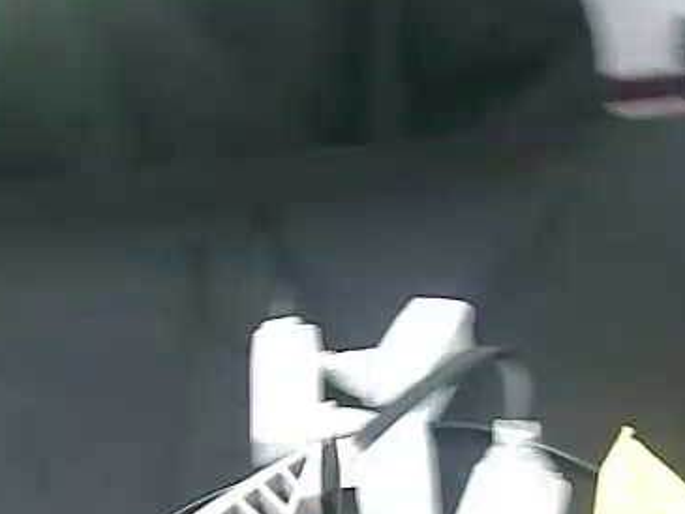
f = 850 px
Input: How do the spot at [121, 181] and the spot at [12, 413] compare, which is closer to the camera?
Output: the spot at [12, 413]
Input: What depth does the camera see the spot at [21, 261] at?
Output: 407 mm
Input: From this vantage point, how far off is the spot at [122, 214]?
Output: 424 mm
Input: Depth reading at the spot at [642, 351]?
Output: 323 mm
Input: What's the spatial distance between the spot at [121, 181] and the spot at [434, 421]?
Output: 222 mm
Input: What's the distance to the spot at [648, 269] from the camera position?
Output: 355 mm
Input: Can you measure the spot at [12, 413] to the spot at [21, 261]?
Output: 91 mm
